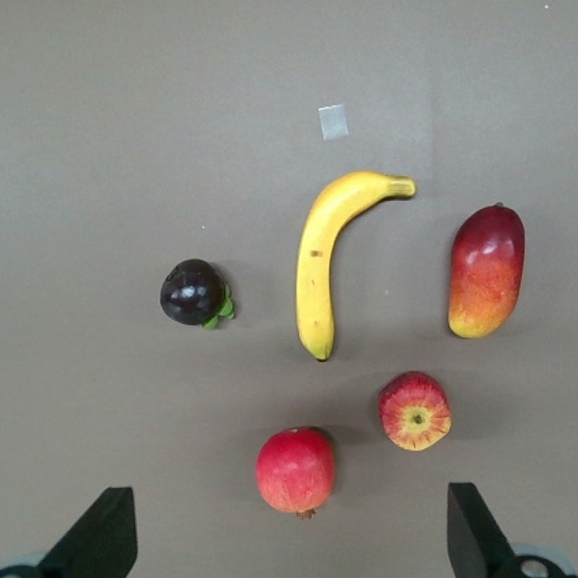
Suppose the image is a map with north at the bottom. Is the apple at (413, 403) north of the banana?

Yes.

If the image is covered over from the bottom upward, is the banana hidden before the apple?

No.

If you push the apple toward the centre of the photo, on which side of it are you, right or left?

Right.

